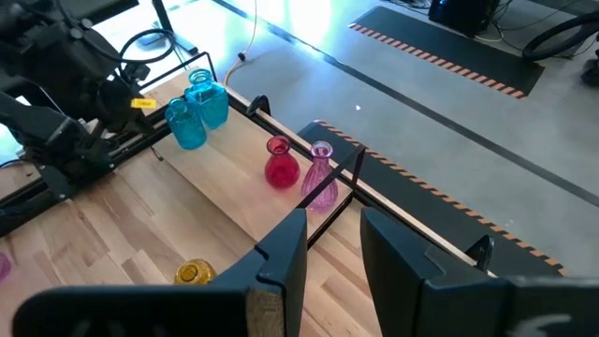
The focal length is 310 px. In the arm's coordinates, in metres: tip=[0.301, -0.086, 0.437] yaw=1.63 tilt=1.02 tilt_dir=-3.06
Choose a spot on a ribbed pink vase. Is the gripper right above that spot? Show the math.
Ribbed pink vase: pixel (323, 153)
Spot straight below the gripper: below the picture
Offset right in the picture ≈ 0.003 m
Offset up in the picture ≈ 0.255 m
Picture right, in the arm's axes = (cos(yaw), sin(yaw)) = (cos(1.63), sin(1.63)) = (-0.059, 0.998)
Picture up, in the arm's axes = (-sin(yaw), cos(yaw)) = (-0.998, -0.059)
Move = offset right * picture right + offset up * picture up = 0.003 * (-0.059, 0.998) + 0.255 * (-0.998, -0.059) = (-0.255, -0.012) m
New position = tip + move = (0.301, -0.086) + (-0.255, -0.012) = (0.046, -0.098) m
Length of the move = sqrt((-0.255)^2 + (-0.012)^2) = 0.255 m
Lined up (within 0.02 m)? 0.255 >= 0.02, so no
